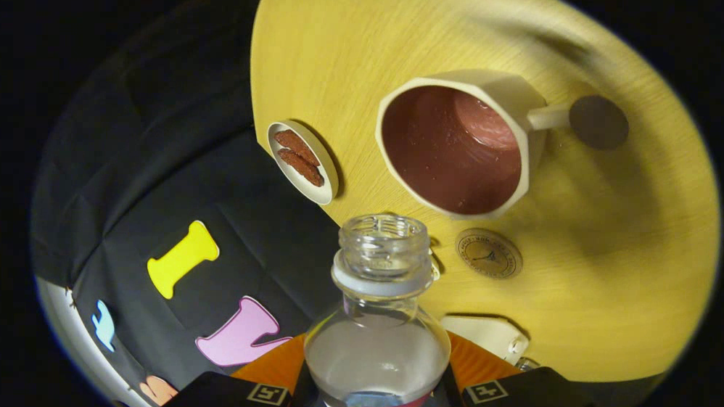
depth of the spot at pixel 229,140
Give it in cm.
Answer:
It's about 86.1 centimetres away.
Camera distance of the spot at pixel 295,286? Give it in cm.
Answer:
Roughly 60.7 centimetres.
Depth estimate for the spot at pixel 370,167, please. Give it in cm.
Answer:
The camera is 35.6 centimetres from the spot at pixel 370,167.
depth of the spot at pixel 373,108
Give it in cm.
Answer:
It's about 26.6 centimetres away.
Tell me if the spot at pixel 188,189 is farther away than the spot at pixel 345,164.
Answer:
Yes
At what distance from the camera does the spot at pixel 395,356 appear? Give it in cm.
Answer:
The spot at pixel 395,356 sits about 7.1 centimetres away.
